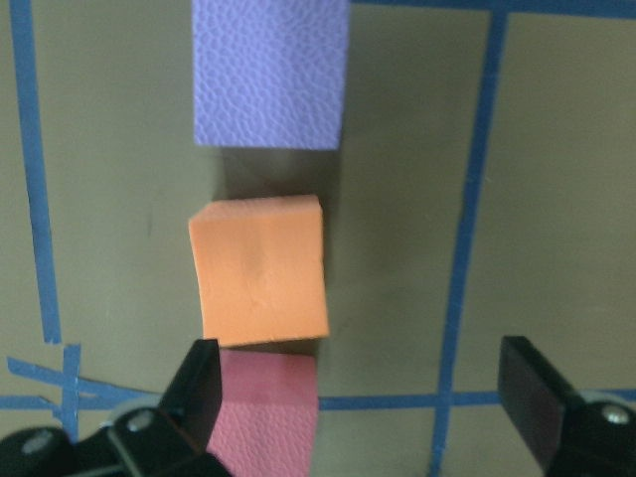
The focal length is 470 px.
Q1. Distance, please: fingertips to the orange block. Report lengths in centimetres. Answer in a sentence.
A1. The fingertips are 8 centimeters from the orange block.

